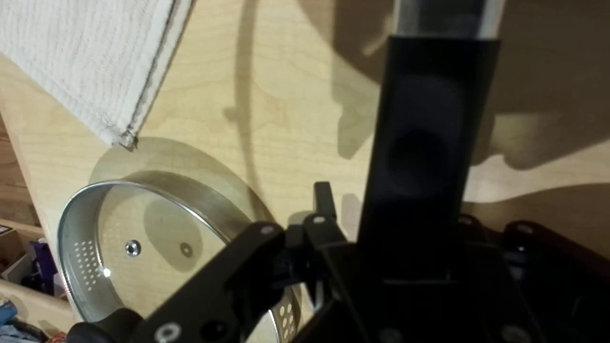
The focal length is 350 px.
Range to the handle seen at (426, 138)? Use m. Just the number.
0.099

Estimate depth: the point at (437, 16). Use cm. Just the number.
8.8

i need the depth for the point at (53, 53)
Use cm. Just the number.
24.4

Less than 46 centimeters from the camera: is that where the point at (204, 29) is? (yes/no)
Yes.

